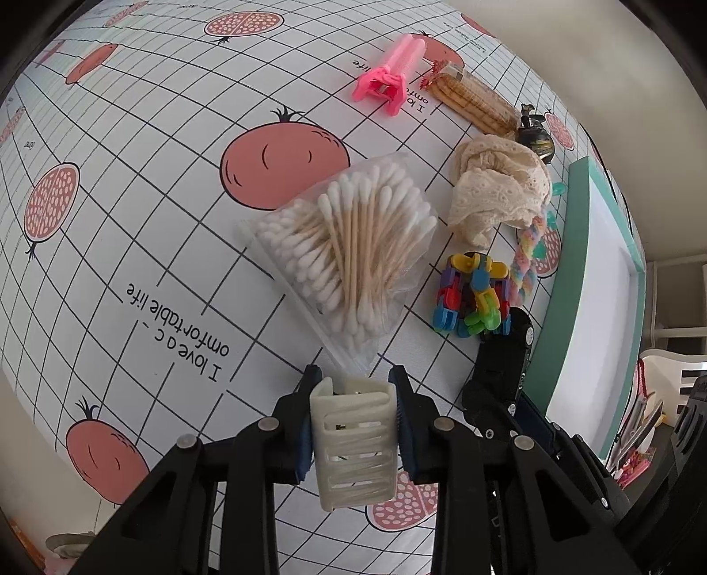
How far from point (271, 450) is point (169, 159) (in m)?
0.200

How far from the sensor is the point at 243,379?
6.00 inches

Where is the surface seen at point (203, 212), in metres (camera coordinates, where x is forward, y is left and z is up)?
(0.151, 0.097, 0.060)

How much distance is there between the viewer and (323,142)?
0.174 meters

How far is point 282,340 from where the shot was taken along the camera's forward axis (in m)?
0.159

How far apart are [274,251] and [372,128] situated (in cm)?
13.2

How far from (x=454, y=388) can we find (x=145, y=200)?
0.267m

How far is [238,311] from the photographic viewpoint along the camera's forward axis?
0.154m

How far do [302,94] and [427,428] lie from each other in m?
0.241

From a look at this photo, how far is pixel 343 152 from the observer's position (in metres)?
0.177

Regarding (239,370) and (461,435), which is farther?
(239,370)

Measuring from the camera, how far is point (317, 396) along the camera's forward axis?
0.310ft

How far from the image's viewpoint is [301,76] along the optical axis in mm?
172

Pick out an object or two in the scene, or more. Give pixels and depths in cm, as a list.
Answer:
- white clip (353, 442): 8.8 cm

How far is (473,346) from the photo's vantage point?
0.639ft

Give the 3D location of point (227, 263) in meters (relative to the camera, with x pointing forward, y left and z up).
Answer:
(0.153, 0.077, 0.025)

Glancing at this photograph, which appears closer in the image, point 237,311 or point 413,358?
point 237,311

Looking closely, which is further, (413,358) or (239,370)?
(413,358)
